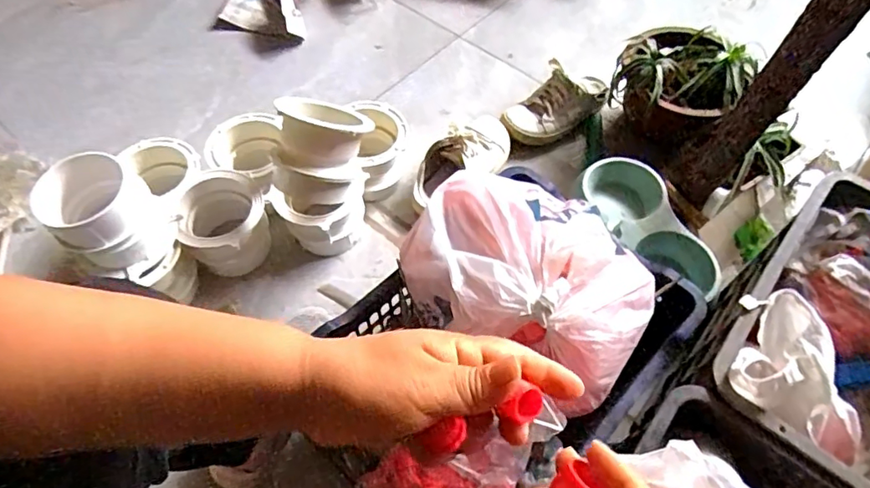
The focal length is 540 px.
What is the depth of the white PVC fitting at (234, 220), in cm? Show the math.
Edges: (223, 170), (223, 276)
True span ~ 17.0 cm
Apparent span = 276 - 170 = 106 px
Depth = focal length * true span / apparent span = 540 * 17.0 / 106 = 86.6 cm
